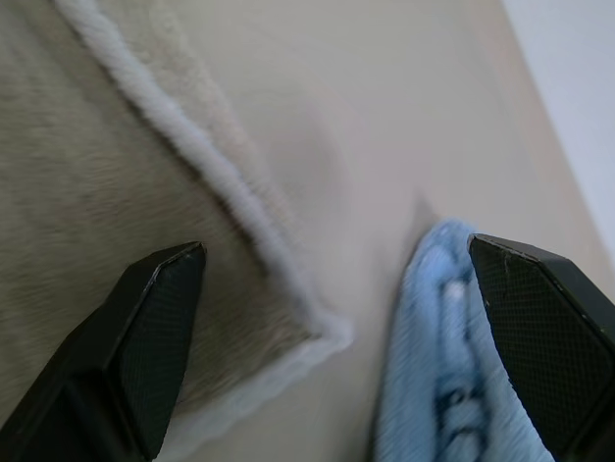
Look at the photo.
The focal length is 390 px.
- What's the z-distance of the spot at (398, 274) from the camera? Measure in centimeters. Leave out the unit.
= 16.3
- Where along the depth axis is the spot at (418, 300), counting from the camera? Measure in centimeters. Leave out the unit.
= 14.8
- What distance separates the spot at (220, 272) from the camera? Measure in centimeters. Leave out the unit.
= 9.8
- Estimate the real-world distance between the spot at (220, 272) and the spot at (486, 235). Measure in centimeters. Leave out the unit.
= 6.9
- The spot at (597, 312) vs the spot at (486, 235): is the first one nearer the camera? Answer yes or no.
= yes
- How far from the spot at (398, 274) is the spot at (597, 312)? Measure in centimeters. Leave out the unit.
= 10.0
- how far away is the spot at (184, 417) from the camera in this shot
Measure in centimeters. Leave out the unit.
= 8.3
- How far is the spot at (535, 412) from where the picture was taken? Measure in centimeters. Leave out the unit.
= 7.4
